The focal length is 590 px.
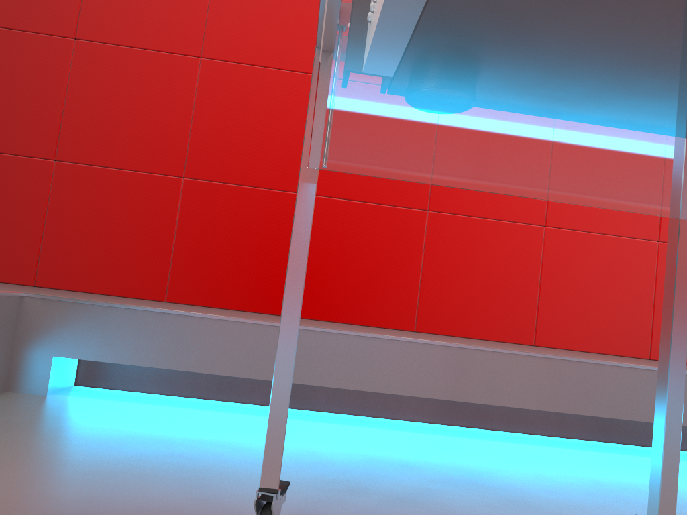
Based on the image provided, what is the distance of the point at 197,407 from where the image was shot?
1600 millimetres

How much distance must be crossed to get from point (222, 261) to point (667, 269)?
180 centimetres

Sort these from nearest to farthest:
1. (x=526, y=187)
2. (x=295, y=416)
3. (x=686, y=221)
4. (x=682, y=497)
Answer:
(x=526, y=187) → (x=686, y=221) → (x=682, y=497) → (x=295, y=416)

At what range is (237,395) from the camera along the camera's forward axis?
174cm

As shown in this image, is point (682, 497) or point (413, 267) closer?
point (682, 497)

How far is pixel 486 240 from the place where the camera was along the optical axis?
2.46 m

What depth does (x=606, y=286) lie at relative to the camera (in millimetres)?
2491

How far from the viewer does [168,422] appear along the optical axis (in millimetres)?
1377

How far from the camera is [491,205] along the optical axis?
2475 mm

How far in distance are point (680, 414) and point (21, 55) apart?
2.54 m

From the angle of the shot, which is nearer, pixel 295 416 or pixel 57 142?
pixel 295 416

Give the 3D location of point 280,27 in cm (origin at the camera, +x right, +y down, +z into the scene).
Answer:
(-26, -95, 246)

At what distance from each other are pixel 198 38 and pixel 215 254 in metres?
0.89

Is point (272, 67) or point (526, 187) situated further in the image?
point (272, 67)

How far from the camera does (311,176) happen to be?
780 millimetres

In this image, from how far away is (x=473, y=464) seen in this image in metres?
1.33

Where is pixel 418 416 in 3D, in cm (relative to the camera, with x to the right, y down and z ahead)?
(22, 48, 178)

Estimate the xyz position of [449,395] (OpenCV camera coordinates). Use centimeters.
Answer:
(28, 37, 160)

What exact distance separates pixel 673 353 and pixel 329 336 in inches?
36.2

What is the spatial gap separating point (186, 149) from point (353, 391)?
123cm

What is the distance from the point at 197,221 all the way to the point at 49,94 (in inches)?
30.4

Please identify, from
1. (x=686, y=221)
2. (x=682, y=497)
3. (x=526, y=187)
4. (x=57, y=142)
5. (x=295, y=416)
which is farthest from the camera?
(x=57, y=142)

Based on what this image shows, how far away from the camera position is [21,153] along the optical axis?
2.33m
